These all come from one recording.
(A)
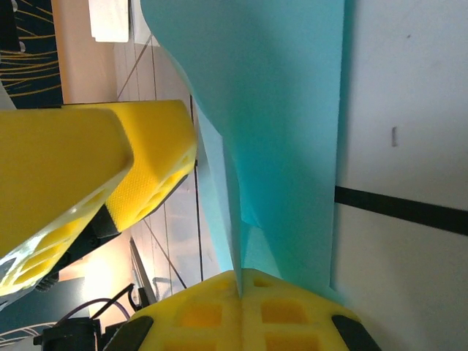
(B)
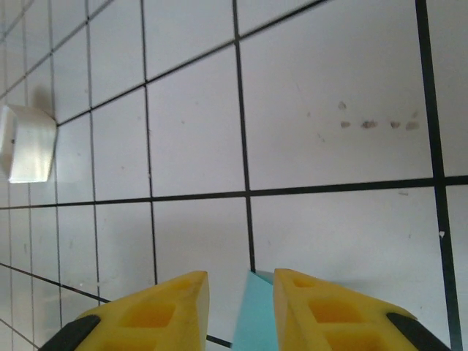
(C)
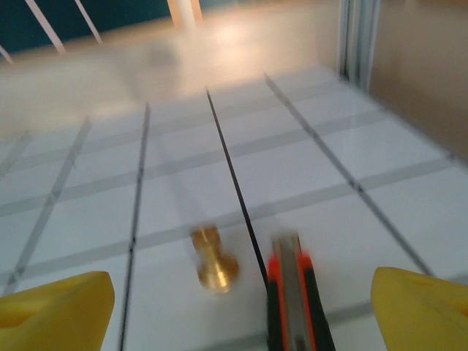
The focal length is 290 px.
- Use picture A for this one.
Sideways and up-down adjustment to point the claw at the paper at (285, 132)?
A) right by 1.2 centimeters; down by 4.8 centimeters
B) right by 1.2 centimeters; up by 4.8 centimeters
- B) right by 1.2 centimeters; up by 4.8 centimeters
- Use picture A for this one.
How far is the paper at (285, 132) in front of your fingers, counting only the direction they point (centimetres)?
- 0.8 centimeters.
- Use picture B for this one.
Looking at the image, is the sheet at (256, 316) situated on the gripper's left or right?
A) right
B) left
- A) right
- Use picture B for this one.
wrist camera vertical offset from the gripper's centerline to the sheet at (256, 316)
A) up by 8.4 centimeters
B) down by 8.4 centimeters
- B) down by 8.4 centimeters
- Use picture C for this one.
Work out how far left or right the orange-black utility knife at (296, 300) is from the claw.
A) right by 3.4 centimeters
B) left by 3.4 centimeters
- A) right by 3.4 centimeters
